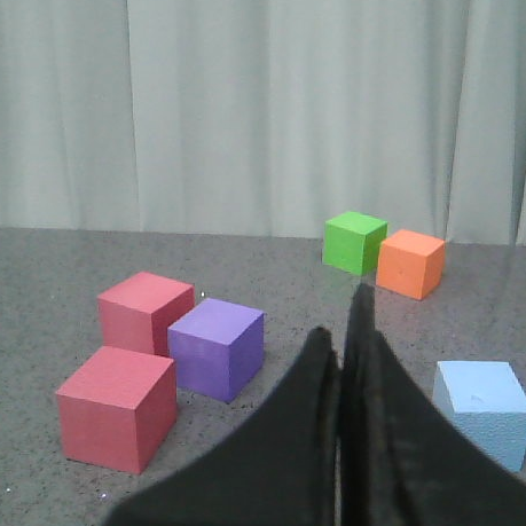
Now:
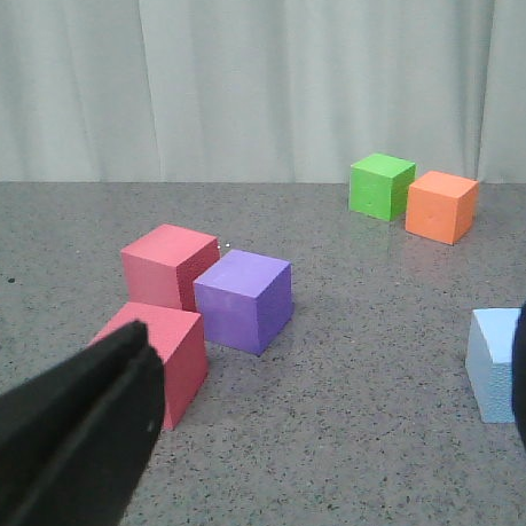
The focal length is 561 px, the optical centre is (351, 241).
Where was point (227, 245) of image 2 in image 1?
[202, 294]
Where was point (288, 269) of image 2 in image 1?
[261, 319]
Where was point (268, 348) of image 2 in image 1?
[238, 396]
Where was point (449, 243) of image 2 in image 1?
[418, 298]
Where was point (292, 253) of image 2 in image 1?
[266, 304]
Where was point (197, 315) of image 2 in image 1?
[170, 361]
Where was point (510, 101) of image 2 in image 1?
[477, 167]
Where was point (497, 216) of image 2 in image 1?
[464, 274]
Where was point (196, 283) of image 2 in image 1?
[170, 329]
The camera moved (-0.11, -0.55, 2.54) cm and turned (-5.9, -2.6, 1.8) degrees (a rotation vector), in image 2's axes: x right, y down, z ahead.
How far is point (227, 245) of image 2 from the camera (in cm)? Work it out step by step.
Same point in image 1: (202, 294)
Lens distortion: small
Without the rotation = (202, 294) rotated by (5.9, 2.6, -1.8) degrees = (230, 240)
Disparity in y = 240 − 245 = -5 px, too small to triangulate
Estimated depth ≈ 64.0 cm
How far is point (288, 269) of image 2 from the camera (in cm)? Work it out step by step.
Same point in image 1: (261, 319)
Lens distortion: small
Without the rotation = (261, 319) rotated by (5.9, 2.6, -1.8) degrees = (289, 263)
Disparity in y = 263 − 269 = -6 px, too small to triangulate
Estimated depth ≈ 49.5 cm
